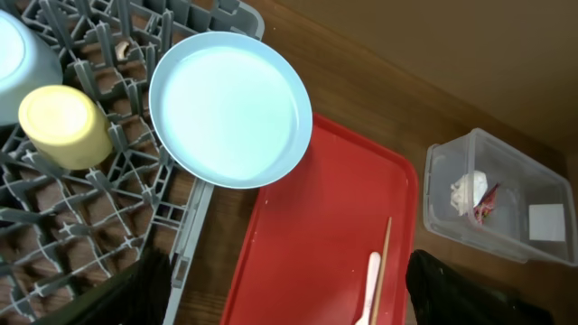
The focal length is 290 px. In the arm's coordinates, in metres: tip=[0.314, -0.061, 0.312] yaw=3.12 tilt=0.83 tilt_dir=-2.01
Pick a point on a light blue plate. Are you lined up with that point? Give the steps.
Light blue plate: pixel (229, 107)
Where the gripper would land if lowered straight down: (196, 252)
Gap right in the image ~ 0.021 m
Gap up in the image ~ 0.163 m
Image right, in the arm's axes = (cos(yaw), sin(yaw)) = (cos(3.12), sin(3.12)) = (-1.000, 0.022)
Image up, in the arm's axes = (-sin(yaw), cos(yaw)) = (-0.022, -1.000)
Move = gap right * image right + gap up * image up = 0.021 * (-1.000, 0.022) + 0.163 * (-0.022, -1.000) = (-0.025, -0.163) m
Target = tip + move = (0.314, -0.061) + (-0.025, -0.163) = (0.289, -0.224) m
Distance to move = sqrt((-0.025)**2 + (-0.163)**2) = 0.165 m
Lined up (within 0.02 m)? 0.165 >= 0.02, so no
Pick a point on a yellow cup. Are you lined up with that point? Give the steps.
Yellow cup: pixel (62, 126)
Where the gripper would land if lowered straight down: (196, 252)
Gap right in the image ~ -0.128 m
Gap up in the image ~ 0.107 m
Image right, in the arm's axes = (cos(yaw), sin(yaw)) = (cos(3.12), sin(3.12)) = (-1.000, 0.022)
Image up, in the arm's axes = (-sin(yaw), cos(yaw)) = (-0.022, -1.000)
Move = gap right * image right + gap up * image up = -0.128 * (-1.000, 0.022) + 0.107 * (-0.022, -1.000) = (0.126, -0.110) m
Target = tip + move = (0.314, -0.061) + (0.126, -0.110) = (0.440, -0.171) m
Distance to move = sqrt(0.126**2 + (-0.110)**2) = 0.167 m
Lined up (within 0.02 m)? 0.167 >= 0.02, so no
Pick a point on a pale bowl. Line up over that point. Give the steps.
Pale bowl: pixel (18, 62)
Where the gripper would land if lowered straight down: (196, 252)
Gap right in the image ~ -0.178 m
Gap up in the image ~ 0.169 m
Image right, in the arm's axes = (cos(yaw), sin(yaw)) = (cos(3.12), sin(3.12)) = (-1.000, 0.022)
Image up, in the arm's axes = (-sin(yaw), cos(yaw)) = (-0.022, -1.000)
Move = gap right * image right + gap up * image up = -0.178 * (-1.000, 0.022) + 0.169 * (-0.022, -1.000) = (0.174, -0.173) m
Target = tip + move = (0.314, -0.061) + (0.174, -0.173) = (0.488, -0.234) m
Distance to move = sqrt(0.174**2 + (-0.173)**2) = 0.245 m
Already lined up (within 0.02 m)? 0.245 >= 0.02, so no
